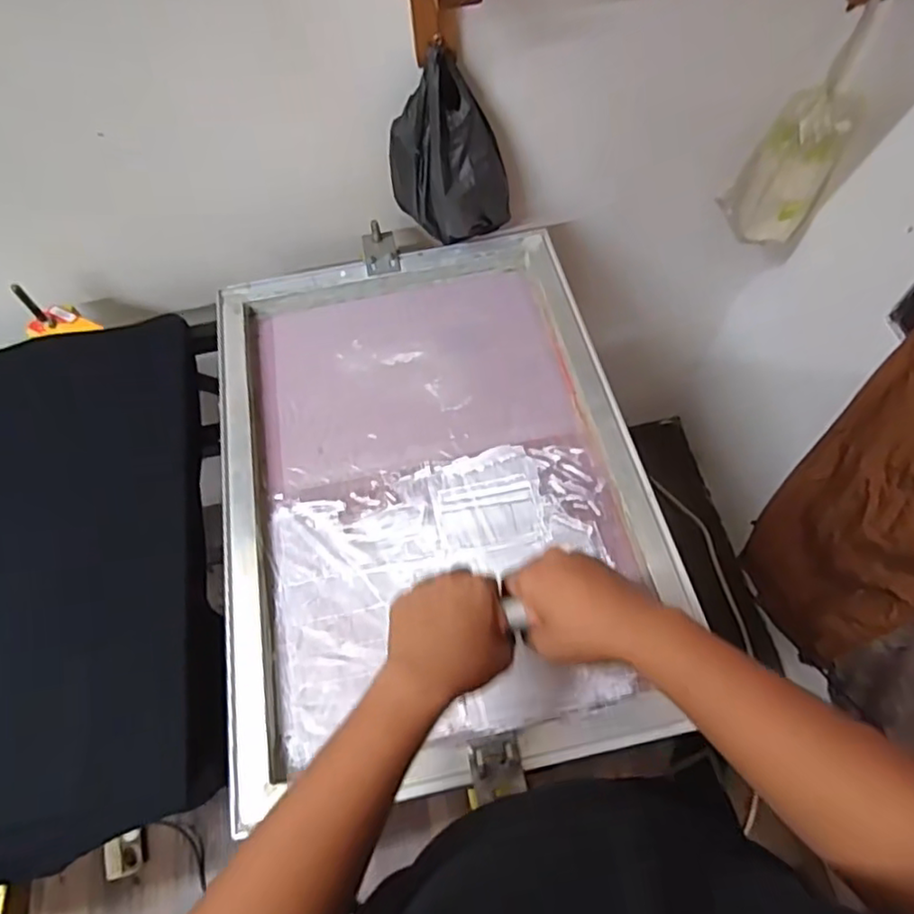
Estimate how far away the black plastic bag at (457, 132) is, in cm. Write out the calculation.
Opposite edges: (433, 43), (490, 233)
Real span ≈ 25.8 cm
Span in the image = √((490 - 433)² + (233 - 43)²) = 198 px
Focal length ≈ 640 px
Distance from the camera = focal length × real span / span in the image = 640 × 25.8 / 198 = 83.4 cm
